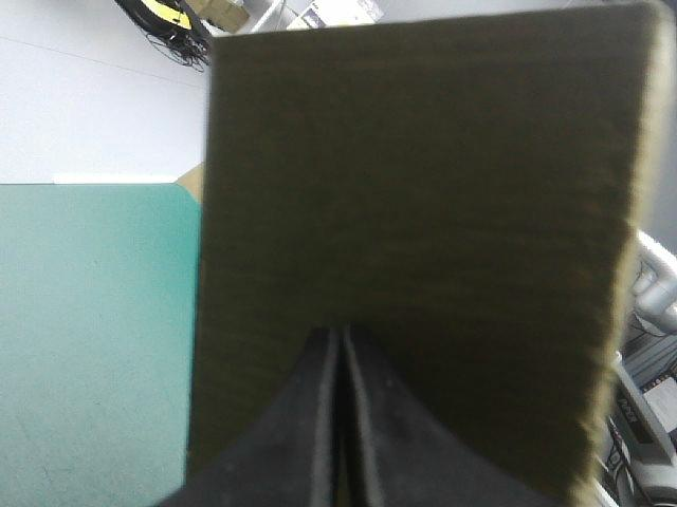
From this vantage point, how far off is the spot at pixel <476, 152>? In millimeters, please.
That's 105 mm.

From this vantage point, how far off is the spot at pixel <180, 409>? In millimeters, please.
That's 603 mm.

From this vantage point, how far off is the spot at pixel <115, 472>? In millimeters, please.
That's 498 mm.

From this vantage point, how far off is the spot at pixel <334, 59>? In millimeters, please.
That's 112 mm.

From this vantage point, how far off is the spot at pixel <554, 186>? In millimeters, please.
That's 100 mm.

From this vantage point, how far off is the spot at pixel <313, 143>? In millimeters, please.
That's 116 mm.

